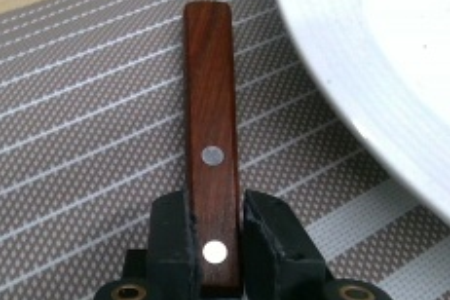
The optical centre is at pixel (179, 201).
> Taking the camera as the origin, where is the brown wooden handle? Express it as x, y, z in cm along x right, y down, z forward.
(0.8, -4.5, 11.8)
